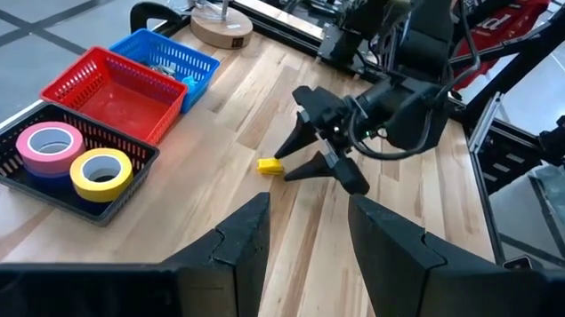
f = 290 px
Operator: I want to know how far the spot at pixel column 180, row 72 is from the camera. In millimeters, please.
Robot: Looks like 541 millimeters.
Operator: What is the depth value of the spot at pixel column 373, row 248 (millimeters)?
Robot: About 83 millimeters.
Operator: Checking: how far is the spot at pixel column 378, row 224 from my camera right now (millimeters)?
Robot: It's 79 millimeters away.
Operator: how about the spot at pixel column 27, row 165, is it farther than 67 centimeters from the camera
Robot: no
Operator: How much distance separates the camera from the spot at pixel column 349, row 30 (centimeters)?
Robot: 67.9 centimeters from the camera.
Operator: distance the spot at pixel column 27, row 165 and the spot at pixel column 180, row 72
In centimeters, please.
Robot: I'd say 29.2 centimeters.
